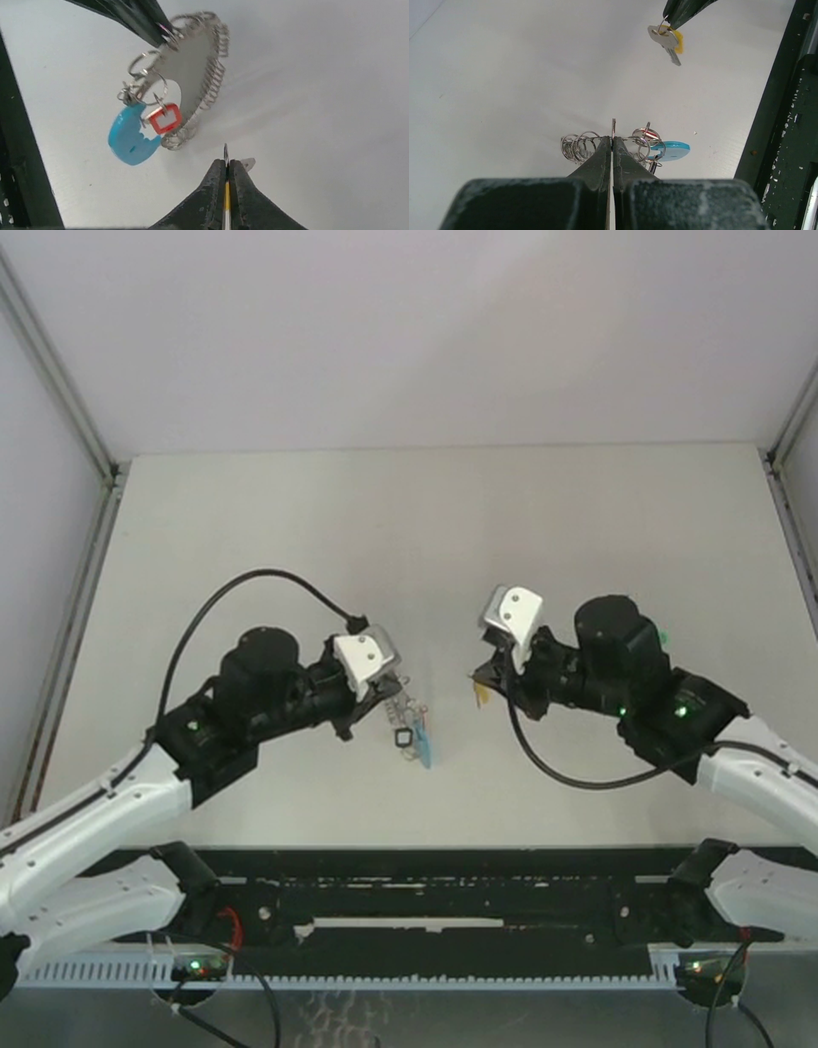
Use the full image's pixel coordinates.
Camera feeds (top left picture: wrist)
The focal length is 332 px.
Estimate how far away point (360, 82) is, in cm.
40.0
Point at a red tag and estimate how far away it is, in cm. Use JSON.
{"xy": [165, 118], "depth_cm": 24.2}
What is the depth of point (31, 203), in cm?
33.0
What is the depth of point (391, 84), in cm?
40.4
